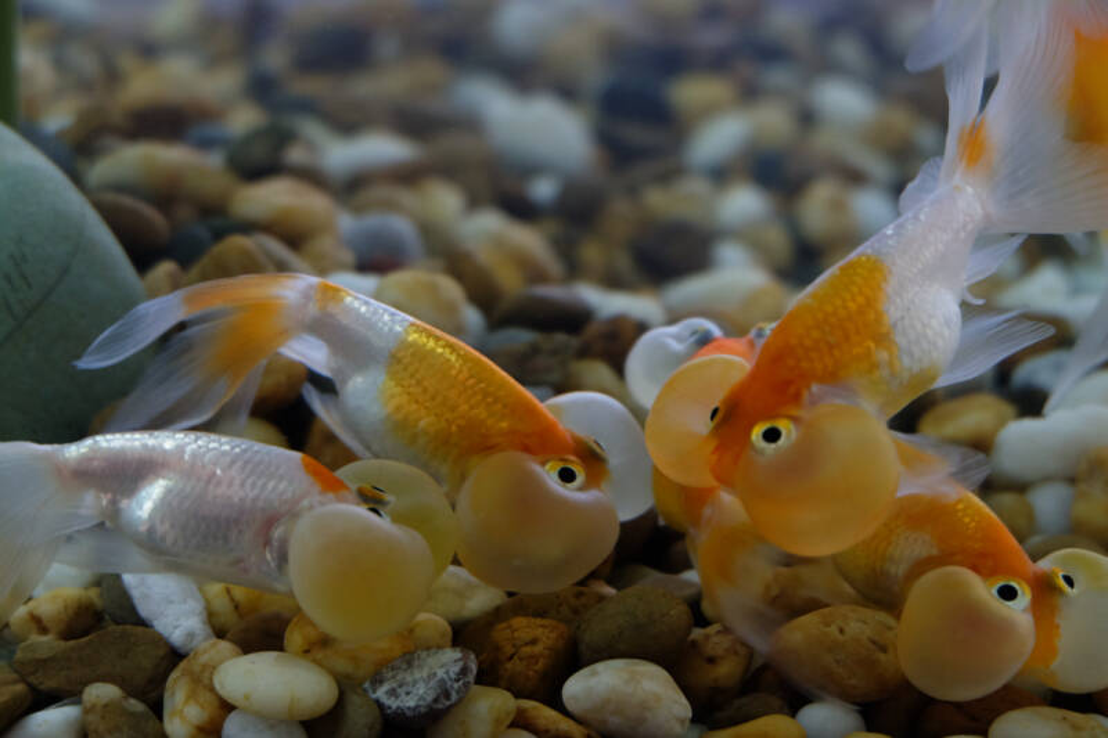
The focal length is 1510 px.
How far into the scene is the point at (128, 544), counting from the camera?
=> 255 mm
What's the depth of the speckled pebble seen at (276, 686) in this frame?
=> 248 mm
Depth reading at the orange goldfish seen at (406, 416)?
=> 273 mm
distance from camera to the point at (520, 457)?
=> 261 mm
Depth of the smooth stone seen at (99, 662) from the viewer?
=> 267 mm
